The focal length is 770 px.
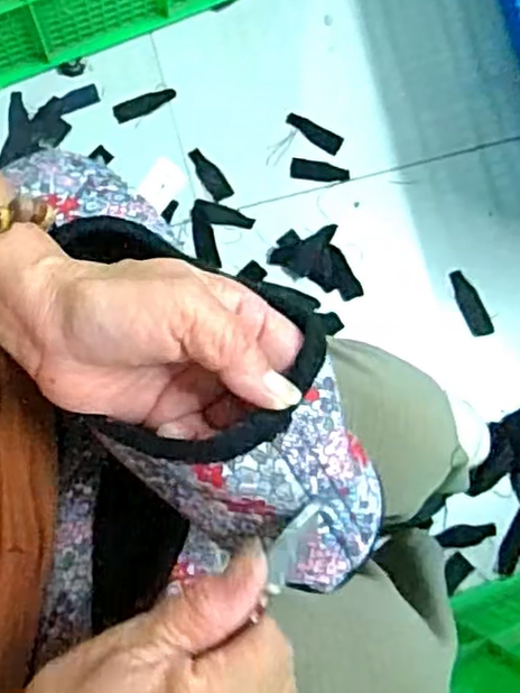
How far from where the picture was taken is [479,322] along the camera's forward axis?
926 mm

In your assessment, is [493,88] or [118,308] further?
[493,88]

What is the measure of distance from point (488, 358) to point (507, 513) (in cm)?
17.0

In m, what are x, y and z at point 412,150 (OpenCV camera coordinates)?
(0.184, -0.239, 0.936)

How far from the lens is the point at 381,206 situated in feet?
3.053

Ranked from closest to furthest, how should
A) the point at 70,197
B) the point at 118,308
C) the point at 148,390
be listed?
the point at 118,308 < the point at 148,390 < the point at 70,197

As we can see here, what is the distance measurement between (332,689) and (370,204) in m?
0.627

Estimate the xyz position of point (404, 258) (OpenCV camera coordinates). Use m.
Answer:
(0.169, -0.107, 0.929)

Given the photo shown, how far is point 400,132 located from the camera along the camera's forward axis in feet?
3.075

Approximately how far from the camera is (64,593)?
1.231 feet

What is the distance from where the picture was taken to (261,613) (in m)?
0.293

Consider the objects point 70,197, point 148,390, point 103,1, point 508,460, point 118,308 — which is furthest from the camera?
point 508,460

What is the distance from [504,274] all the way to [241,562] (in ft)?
2.446

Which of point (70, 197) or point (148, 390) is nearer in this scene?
point (148, 390)

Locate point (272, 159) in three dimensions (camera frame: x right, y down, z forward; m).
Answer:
(0.015, -0.226, 0.915)

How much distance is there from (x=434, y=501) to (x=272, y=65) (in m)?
0.543

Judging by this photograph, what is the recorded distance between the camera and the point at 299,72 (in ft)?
3.037

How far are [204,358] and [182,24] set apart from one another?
75.9 centimetres

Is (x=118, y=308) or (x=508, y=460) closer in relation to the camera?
(x=118, y=308)

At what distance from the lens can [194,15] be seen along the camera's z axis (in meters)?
0.909

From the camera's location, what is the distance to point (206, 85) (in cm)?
91.4

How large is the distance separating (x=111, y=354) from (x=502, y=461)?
718mm

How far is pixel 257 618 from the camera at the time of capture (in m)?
0.293
